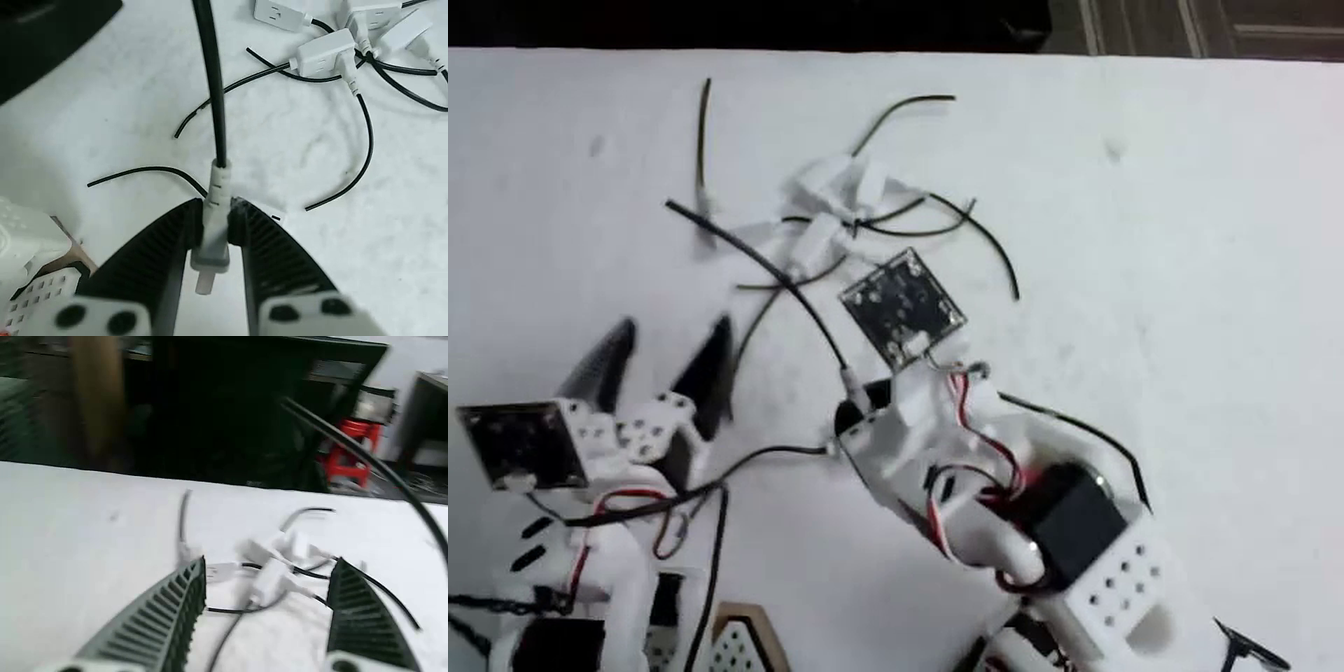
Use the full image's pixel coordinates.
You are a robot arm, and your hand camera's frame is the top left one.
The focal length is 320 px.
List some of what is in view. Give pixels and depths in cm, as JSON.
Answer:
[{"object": "white two-prong plug", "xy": [212, 234], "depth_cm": 12.9}]

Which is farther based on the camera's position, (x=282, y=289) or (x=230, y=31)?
(x=230, y=31)

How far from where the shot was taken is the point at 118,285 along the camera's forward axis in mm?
85

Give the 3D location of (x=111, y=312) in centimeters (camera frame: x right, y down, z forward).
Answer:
(-2.5, 3.4, 7.3)

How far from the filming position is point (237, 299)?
0.812 ft

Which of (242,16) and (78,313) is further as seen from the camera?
(242,16)

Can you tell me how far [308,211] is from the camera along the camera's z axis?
264mm

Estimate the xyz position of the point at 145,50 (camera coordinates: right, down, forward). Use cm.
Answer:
(-7.6, -11.5, 32.6)

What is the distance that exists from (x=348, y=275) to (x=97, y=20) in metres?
0.241

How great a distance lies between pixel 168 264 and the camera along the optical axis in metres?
0.095

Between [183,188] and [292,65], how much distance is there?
5.69 inches

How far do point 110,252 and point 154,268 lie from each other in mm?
191

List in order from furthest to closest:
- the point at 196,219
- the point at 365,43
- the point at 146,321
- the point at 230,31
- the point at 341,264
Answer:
the point at 230,31 → the point at 365,43 → the point at 341,264 → the point at 196,219 → the point at 146,321

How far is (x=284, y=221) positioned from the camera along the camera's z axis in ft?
0.864

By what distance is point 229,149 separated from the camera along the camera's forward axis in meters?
0.285

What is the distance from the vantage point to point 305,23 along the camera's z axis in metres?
0.301

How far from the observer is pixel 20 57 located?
0.462 ft

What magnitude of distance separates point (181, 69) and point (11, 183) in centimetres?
18.8
